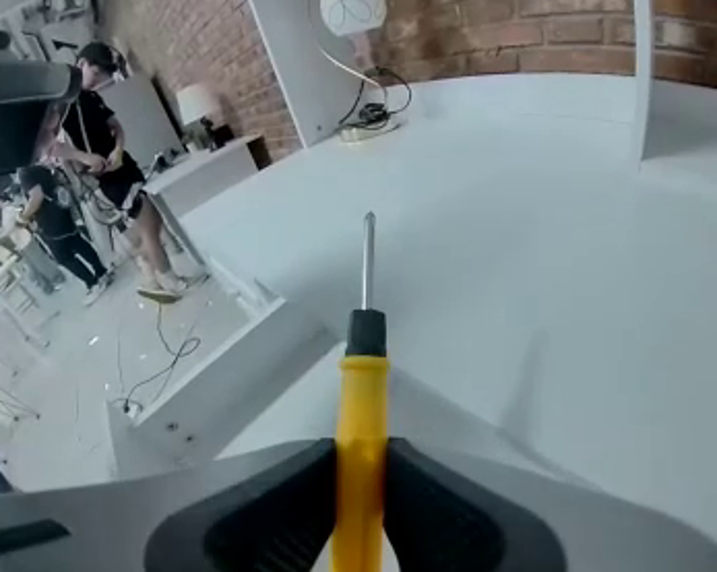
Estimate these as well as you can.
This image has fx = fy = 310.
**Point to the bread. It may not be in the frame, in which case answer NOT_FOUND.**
NOT_FOUND

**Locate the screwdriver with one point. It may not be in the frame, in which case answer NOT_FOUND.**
(358, 465)

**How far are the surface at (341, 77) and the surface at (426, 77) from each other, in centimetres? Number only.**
22.7

